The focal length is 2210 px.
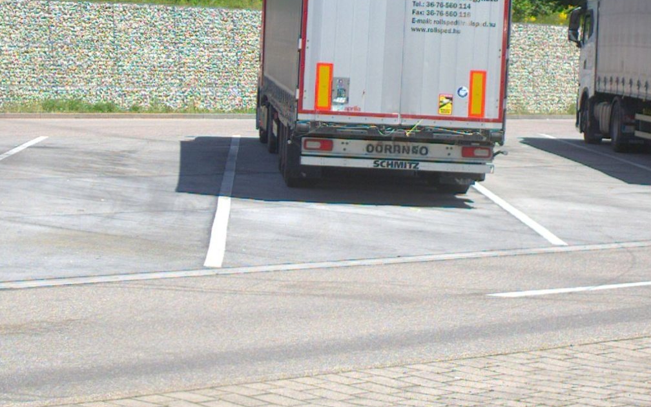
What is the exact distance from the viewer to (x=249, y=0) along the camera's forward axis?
57513 millimetres

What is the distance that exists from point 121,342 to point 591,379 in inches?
133

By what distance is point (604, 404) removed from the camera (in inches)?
395

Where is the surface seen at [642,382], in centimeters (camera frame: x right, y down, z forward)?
(153, 86, 1075)

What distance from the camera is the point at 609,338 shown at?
13623mm

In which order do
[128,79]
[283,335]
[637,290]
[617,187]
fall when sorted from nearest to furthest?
[283,335] → [637,290] → [617,187] → [128,79]

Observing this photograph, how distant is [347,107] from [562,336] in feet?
43.9

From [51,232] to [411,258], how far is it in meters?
3.59

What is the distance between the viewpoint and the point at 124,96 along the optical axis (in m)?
52.4

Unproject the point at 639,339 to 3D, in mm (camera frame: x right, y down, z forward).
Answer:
(1893, 817, 13468)

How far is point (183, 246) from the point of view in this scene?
20677 mm

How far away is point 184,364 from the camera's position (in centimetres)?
1196

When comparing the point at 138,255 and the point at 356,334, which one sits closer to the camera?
the point at 356,334

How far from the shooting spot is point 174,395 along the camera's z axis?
31.7 ft

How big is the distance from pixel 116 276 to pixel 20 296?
1870 millimetres

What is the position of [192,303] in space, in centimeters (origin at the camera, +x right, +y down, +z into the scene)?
(-94, 71, 1576)

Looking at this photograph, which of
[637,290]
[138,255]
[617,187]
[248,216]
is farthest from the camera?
[617,187]

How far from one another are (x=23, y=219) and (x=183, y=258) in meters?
3.64

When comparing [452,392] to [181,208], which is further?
[181,208]

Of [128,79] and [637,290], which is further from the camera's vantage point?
[128,79]

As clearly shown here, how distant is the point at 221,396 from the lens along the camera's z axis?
32.0 feet

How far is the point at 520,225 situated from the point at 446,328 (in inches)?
420

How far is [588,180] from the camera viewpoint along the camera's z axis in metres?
33.2
